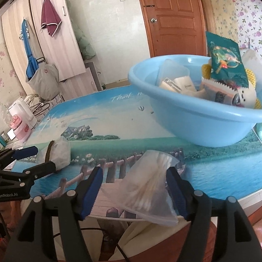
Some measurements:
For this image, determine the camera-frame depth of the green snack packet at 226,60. 3.7 in
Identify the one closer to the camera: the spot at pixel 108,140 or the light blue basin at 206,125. the light blue basin at 206,125
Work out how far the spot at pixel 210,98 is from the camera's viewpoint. 4.0 in
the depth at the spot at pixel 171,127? 6.9 in
